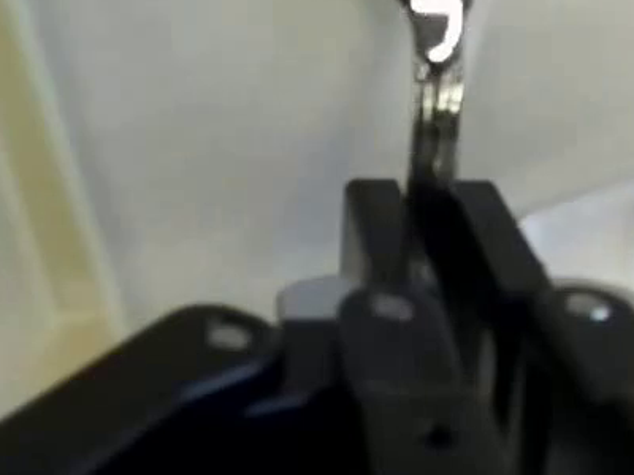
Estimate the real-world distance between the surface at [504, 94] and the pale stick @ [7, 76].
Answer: 7.5 cm
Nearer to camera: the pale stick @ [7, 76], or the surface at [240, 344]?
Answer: the surface at [240, 344]
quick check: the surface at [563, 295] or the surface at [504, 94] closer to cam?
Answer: the surface at [563, 295]
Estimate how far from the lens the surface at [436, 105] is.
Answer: 16.3 cm
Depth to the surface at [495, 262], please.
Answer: 14.5 cm
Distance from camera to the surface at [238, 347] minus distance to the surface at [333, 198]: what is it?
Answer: -6.8 cm
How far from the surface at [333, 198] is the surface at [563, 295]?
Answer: 6.0 cm
